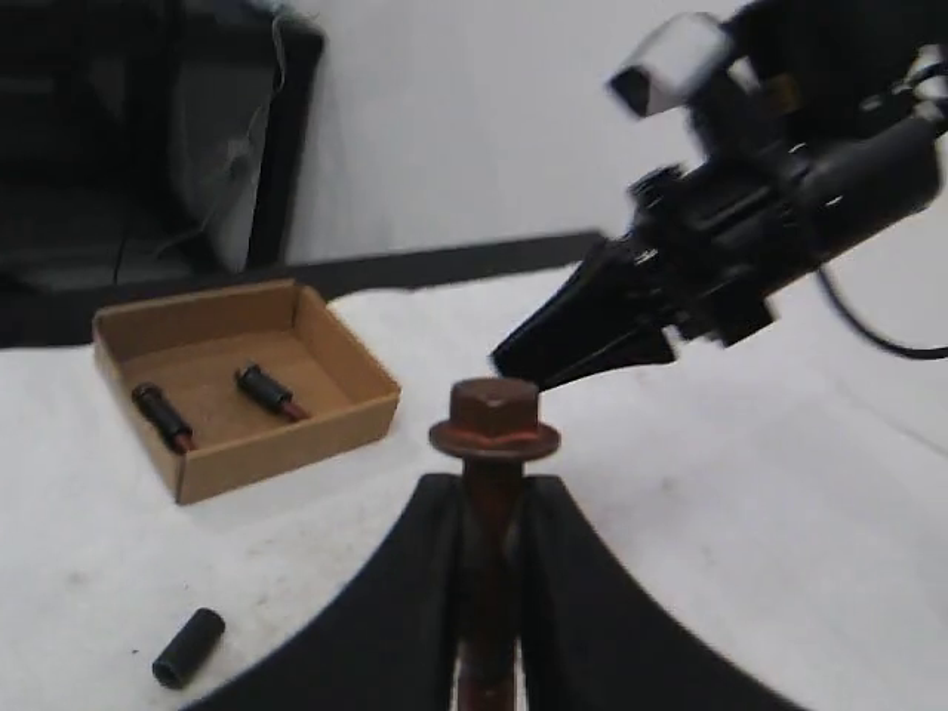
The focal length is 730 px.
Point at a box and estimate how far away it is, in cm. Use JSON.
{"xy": [182, 344], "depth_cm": 55.4}
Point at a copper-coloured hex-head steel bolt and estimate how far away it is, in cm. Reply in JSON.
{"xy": [495, 430], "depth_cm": 10.5}
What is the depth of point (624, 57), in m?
0.881
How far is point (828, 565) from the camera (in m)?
0.548
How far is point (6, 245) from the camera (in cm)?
179.0
